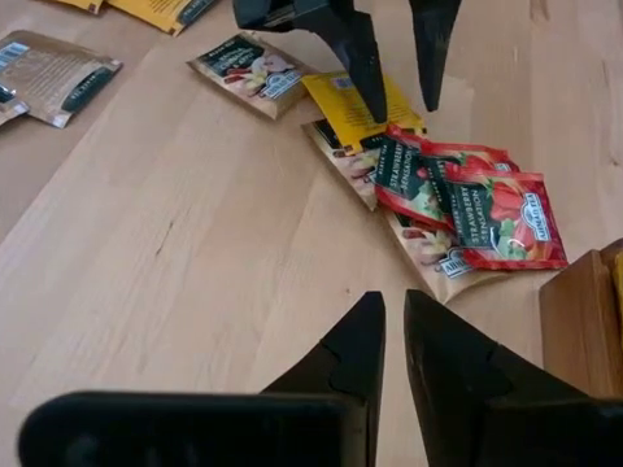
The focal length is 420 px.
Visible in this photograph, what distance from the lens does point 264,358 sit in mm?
204

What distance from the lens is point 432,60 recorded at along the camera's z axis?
0.232m

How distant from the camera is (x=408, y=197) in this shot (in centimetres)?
24.3

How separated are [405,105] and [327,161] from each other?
0.258ft

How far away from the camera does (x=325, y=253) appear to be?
235 millimetres

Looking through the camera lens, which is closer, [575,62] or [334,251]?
[334,251]

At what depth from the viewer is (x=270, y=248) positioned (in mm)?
235

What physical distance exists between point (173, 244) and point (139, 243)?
0.017 m

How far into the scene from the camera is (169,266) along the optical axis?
0.736 feet

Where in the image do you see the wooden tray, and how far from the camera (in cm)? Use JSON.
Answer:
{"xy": [579, 311], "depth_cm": 19.3}

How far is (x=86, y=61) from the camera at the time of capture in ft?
0.946

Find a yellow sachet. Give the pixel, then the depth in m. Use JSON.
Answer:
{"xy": [342, 95], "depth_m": 0.289}

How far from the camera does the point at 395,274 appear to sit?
0.761 feet

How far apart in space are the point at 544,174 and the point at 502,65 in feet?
0.374

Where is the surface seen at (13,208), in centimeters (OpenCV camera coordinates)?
(-15.7, -1.3, 23.3)

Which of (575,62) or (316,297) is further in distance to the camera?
(575,62)

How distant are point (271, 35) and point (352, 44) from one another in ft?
0.342

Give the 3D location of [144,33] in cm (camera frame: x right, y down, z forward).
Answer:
(-12.0, -14.6, 31.4)

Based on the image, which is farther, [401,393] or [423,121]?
[423,121]
